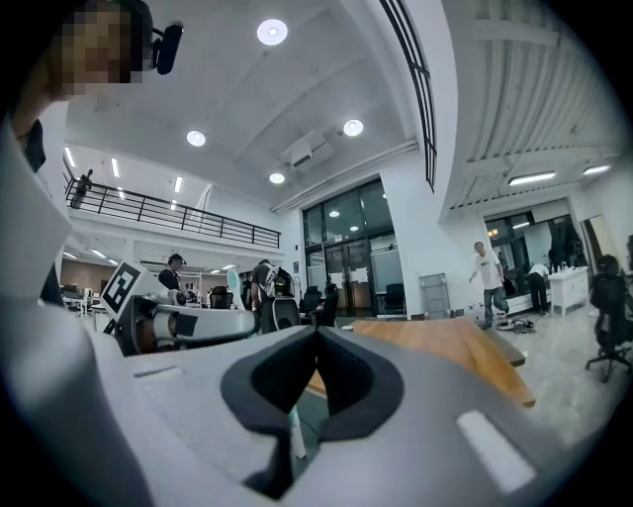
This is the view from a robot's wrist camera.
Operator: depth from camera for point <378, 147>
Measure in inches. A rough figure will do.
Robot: ~163 in
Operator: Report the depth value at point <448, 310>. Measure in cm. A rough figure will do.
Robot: ~275 cm
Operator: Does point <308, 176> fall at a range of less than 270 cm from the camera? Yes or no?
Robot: No
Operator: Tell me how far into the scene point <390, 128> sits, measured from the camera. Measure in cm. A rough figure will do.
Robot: ~338 cm
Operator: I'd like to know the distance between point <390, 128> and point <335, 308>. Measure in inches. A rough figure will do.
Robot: ~196 in
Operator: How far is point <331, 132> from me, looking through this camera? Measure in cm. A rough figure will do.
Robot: ~418 cm
